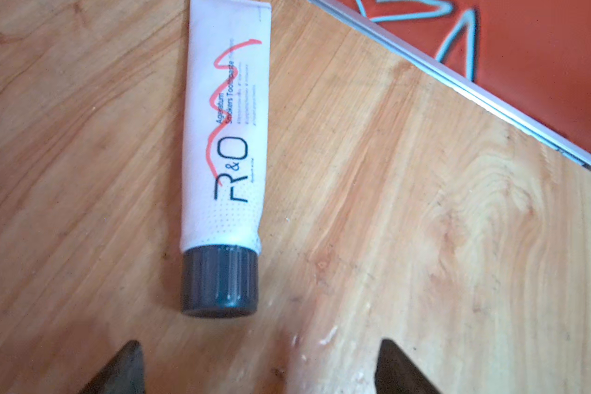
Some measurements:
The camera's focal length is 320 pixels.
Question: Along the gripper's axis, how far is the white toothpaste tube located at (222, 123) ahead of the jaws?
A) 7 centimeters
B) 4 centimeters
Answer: A) 7 centimeters

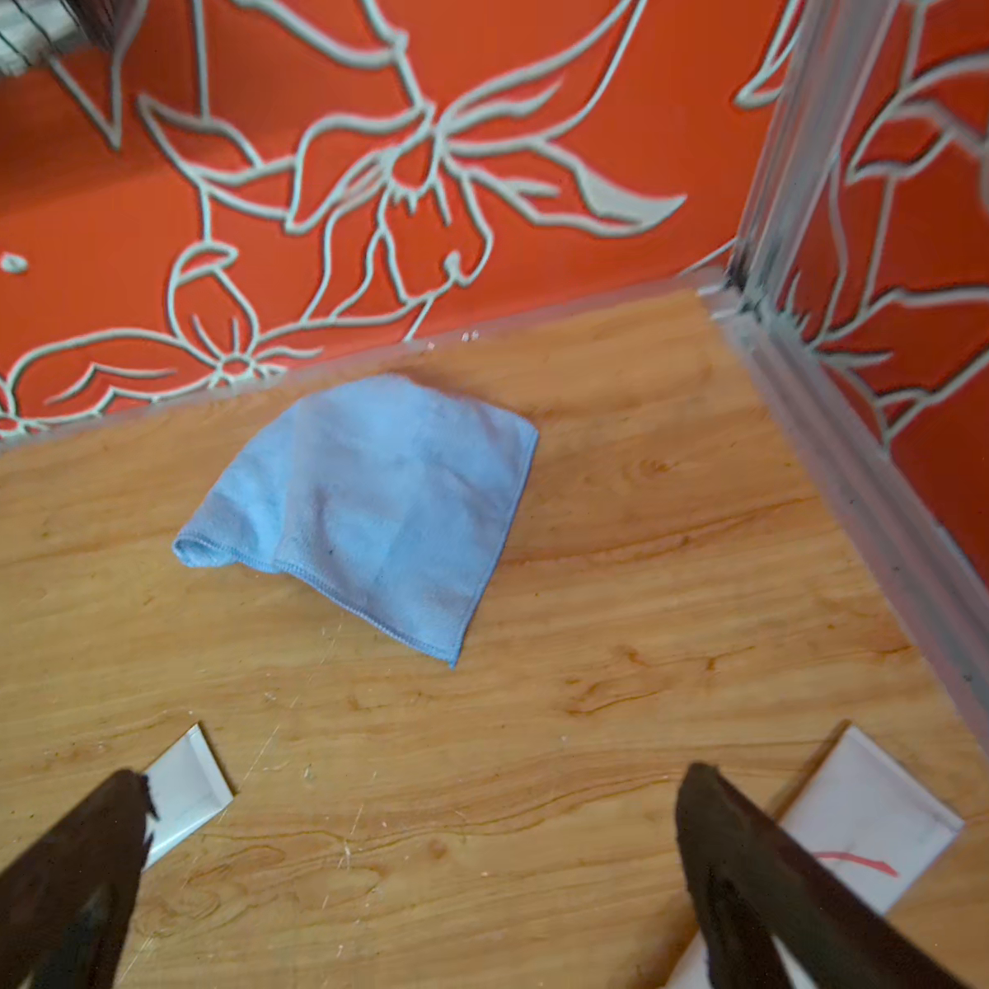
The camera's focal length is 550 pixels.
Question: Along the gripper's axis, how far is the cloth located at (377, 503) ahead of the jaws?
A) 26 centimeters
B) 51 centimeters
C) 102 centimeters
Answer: A) 26 centimeters

